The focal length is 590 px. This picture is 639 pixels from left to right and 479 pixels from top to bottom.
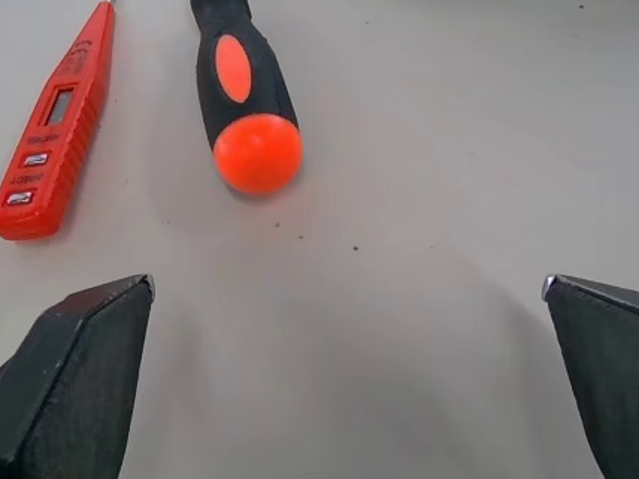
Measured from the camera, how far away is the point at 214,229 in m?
0.147

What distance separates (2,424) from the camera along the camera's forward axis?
2.33 inches

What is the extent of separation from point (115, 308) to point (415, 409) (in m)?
0.060

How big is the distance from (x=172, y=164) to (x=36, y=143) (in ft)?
0.123

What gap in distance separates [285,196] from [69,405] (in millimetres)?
91

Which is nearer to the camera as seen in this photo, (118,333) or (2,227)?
(118,333)

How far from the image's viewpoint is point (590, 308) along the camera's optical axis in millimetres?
90

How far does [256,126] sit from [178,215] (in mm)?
31

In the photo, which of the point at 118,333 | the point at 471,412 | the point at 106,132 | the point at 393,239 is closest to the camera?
the point at 118,333

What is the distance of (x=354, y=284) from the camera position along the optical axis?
131 mm

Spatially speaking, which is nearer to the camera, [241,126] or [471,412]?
[471,412]

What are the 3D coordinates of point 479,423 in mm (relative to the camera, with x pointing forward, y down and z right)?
(109, 34, 30)

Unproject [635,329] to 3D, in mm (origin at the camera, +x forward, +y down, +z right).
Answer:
(77, 12, 41)

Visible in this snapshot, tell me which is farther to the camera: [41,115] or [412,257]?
[41,115]

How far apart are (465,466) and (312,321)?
0.139 ft

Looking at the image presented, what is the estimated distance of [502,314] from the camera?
0.121 m

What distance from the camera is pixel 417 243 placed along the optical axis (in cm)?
13.5

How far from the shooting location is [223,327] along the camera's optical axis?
5.04 inches

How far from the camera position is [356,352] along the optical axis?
0.397 feet

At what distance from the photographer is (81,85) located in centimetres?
17.1

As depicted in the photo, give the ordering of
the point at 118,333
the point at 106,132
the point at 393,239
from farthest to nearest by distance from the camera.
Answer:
the point at 106,132 > the point at 393,239 > the point at 118,333

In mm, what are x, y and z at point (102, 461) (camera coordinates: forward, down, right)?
(76, 30, -29)

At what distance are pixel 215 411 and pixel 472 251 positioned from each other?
0.214 feet
